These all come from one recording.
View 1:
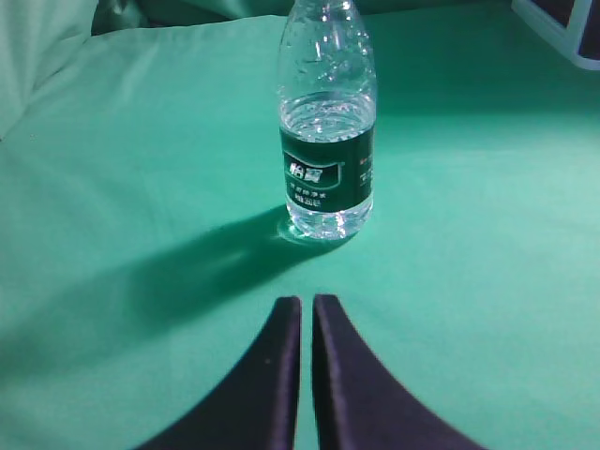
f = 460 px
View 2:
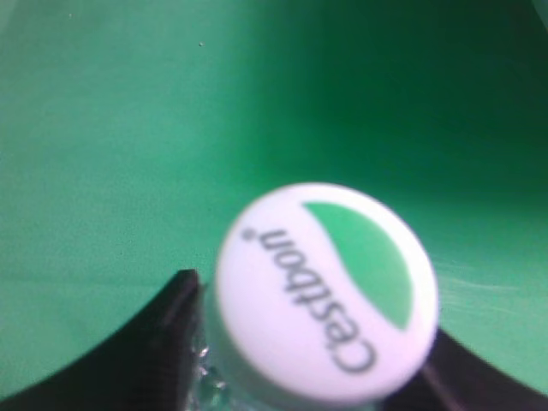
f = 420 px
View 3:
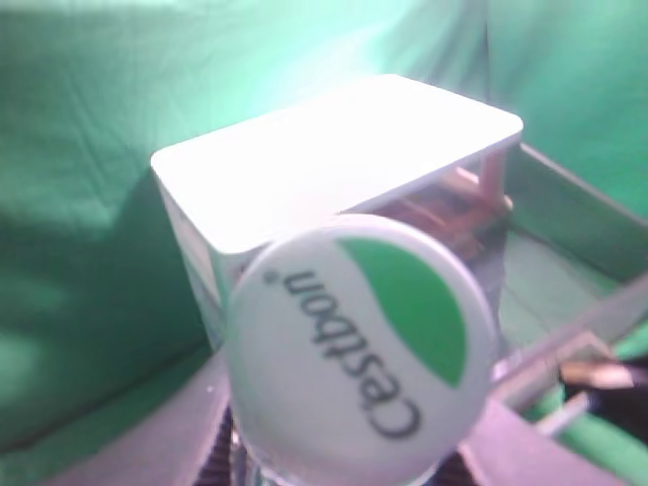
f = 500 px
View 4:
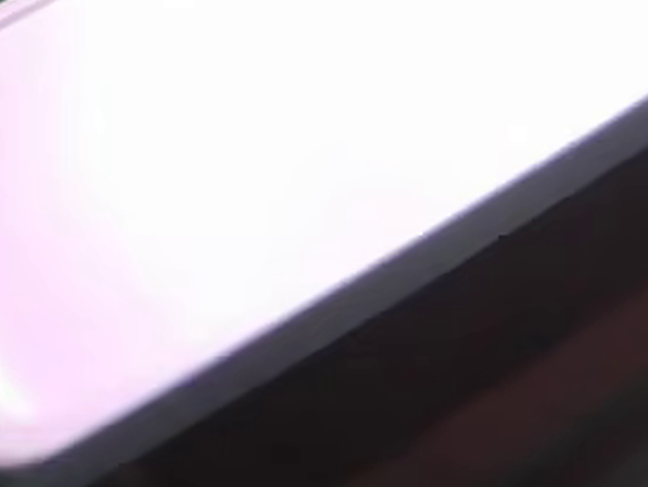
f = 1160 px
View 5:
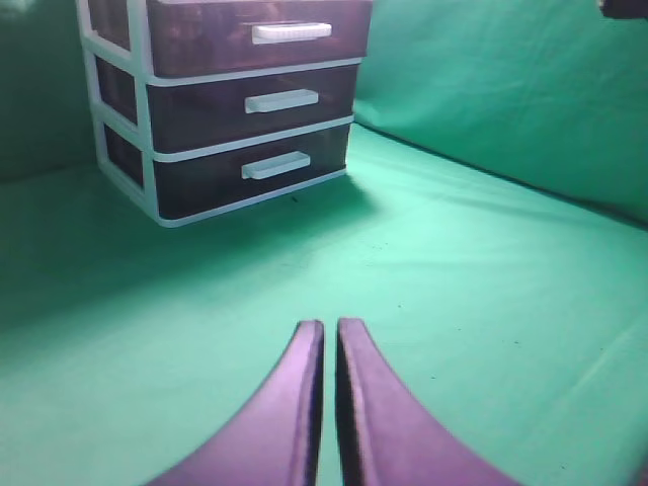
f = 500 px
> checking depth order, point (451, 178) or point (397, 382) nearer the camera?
point (397, 382)
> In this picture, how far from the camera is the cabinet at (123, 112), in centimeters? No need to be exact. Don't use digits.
sixty-seven centimetres
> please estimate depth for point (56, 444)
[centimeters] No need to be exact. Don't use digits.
thirty-eight centimetres
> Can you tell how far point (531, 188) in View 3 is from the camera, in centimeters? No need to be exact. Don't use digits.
eighty-two centimetres
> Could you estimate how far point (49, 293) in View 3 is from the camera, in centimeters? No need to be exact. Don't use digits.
fifty-seven centimetres
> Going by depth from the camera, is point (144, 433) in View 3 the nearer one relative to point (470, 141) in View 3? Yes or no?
yes
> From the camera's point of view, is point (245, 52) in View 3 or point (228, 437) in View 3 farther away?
point (245, 52) in View 3
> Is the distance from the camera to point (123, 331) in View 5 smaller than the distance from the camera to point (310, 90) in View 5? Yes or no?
yes
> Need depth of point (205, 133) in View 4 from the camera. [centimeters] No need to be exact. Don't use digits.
thirty-five centimetres
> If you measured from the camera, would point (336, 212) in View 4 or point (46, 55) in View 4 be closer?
point (336, 212) in View 4
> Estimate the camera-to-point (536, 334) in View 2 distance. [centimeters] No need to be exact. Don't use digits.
twenty-five centimetres
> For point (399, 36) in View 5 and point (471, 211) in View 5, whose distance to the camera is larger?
point (399, 36) in View 5
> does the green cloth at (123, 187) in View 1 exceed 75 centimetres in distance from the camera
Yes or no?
no
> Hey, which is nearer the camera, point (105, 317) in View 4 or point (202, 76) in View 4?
point (105, 317) in View 4
